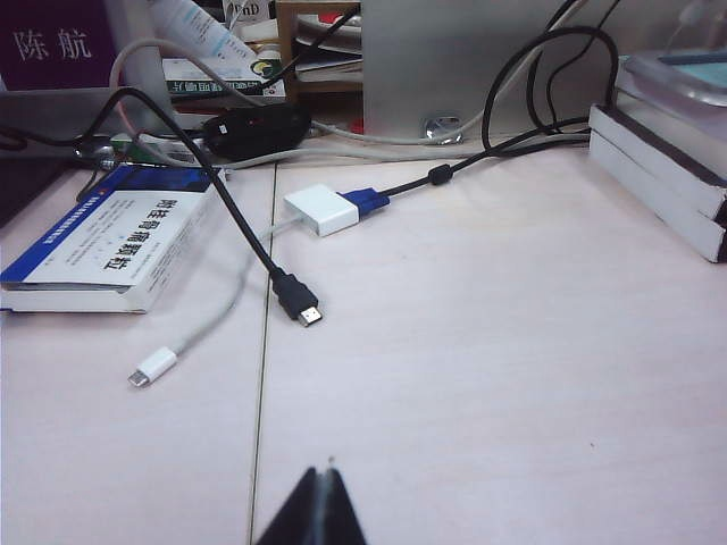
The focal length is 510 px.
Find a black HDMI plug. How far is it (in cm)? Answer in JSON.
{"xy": [297, 301], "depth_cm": 33.1}
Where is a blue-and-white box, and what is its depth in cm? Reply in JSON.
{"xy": [109, 239], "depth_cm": 37.6}
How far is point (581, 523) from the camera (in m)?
0.221
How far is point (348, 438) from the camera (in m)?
0.258
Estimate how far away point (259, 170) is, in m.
0.529
